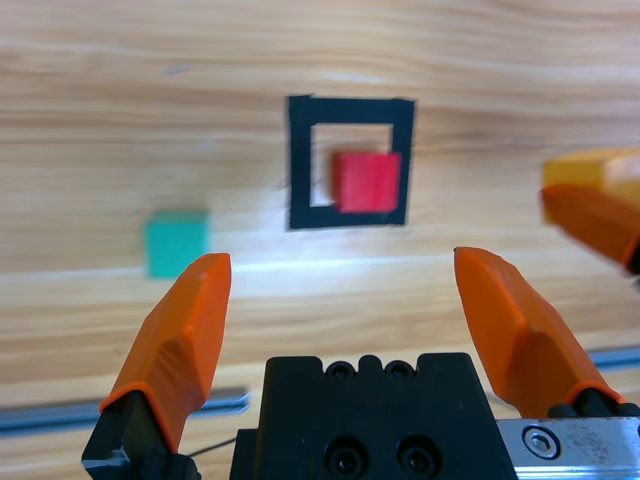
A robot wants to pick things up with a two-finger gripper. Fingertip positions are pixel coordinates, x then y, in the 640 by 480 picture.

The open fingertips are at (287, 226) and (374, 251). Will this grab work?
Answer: No

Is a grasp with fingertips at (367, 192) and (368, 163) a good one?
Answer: No

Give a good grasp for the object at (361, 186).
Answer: [[311, 165], [398, 196]]

